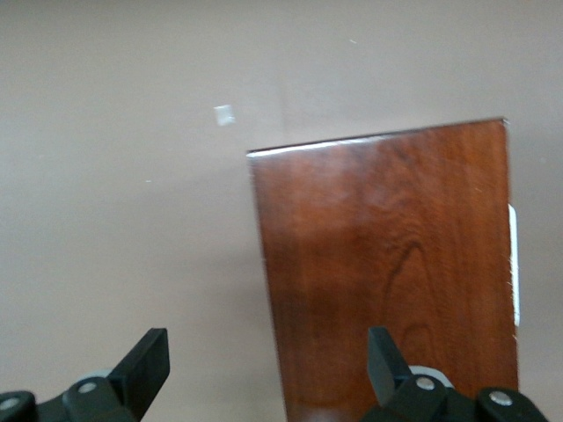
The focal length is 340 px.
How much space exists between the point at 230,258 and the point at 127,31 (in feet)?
1.298

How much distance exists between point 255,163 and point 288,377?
23.4 centimetres

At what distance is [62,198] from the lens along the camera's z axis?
0.568 m

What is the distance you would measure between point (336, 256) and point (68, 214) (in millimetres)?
475

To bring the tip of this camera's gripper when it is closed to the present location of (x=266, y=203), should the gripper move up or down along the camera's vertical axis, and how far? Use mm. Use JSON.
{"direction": "up", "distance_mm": 74}

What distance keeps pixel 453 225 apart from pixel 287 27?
383 mm

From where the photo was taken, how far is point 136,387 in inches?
4.91

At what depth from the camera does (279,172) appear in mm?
344

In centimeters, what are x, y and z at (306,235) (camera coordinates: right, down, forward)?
(2.3, 2.1, 35.0)

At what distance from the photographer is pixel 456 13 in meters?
0.507

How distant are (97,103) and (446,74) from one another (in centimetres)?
55.2

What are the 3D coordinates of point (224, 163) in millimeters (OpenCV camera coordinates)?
(-96, -83, 550)

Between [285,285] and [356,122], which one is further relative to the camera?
[356,122]

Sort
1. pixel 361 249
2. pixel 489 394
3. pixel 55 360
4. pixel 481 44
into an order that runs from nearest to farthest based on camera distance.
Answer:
pixel 489 394
pixel 361 249
pixel 481 44
pixel 55 360

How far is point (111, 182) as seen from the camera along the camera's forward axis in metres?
0.561

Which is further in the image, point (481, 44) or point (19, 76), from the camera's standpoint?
point (19, 76)

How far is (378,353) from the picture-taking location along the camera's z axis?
0.420ft

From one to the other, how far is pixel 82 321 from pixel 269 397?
357 mm

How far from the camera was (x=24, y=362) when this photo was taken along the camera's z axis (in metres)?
0.610

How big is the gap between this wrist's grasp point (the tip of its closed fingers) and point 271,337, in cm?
44.7

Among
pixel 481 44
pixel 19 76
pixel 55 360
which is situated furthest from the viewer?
pixel 55 360

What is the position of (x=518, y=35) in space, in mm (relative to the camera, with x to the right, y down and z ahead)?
(351, -269, 507)

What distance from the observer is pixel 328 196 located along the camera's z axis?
34.4cm

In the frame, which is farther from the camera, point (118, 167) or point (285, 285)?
point (118, 167)

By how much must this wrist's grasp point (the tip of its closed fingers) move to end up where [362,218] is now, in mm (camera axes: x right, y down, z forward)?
(90, -59, 181)

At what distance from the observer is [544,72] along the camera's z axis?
0.513 m

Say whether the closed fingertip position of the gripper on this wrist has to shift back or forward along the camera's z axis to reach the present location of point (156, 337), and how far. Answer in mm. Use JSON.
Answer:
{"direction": "back", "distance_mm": 21}
